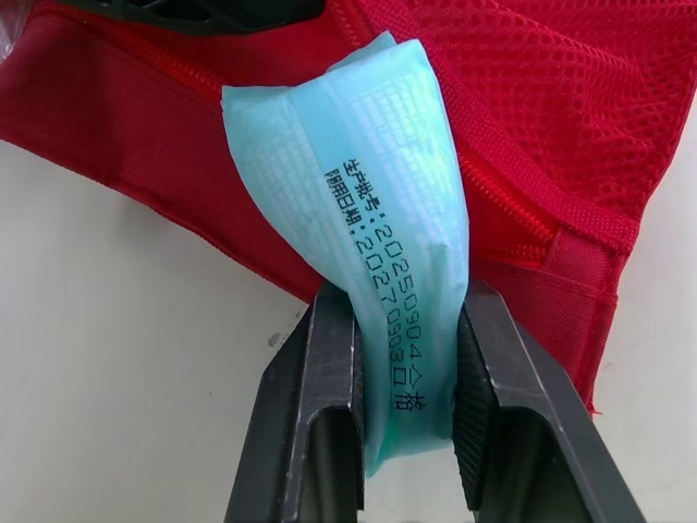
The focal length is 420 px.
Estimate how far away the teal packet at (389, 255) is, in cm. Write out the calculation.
Actual size: about 6.3 cm
Edges: (318, 77), (453, 414)
Size in the image = sqrt((453 - 318)^2 + (414 - 77)^2) = 363 px
Depth = focal length * actual size / size in the image = 420 * 6.3 / 363 = 7.3 cm
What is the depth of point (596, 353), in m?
0.095
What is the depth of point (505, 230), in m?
0.098
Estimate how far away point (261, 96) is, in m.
0.078
